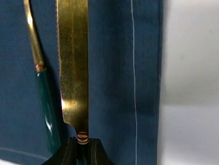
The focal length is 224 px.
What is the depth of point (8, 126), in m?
0.226
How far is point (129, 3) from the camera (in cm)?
12.1
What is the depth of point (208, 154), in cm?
15.6
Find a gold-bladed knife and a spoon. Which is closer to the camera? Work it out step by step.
Gold-bladed knife: at (73, 54), depth ≈ 10.7 cm
Spoon: at (48, 111), depth ≈ 17.9 cm
Compare the depths: 10.7 < 17.9
Answer: gold-bladed knife
